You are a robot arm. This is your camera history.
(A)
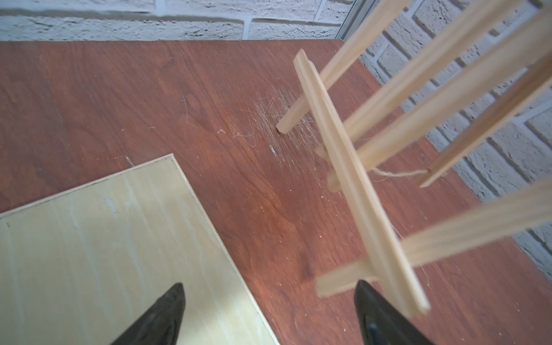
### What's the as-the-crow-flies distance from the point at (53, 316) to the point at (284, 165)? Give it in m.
0.221

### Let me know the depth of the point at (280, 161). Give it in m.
0.246

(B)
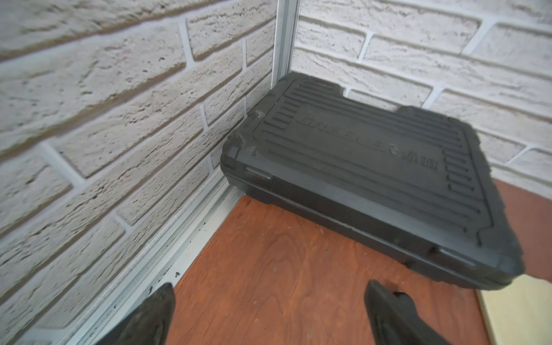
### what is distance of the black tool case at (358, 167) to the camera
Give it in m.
0.255

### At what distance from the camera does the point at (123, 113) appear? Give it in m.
0.176

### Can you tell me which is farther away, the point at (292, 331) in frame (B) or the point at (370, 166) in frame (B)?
point at (370, 166) in frame (B)

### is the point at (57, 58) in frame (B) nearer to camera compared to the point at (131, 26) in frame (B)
Yep

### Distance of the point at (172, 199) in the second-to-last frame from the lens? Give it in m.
0.179

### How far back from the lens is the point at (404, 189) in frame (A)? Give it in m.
0.302

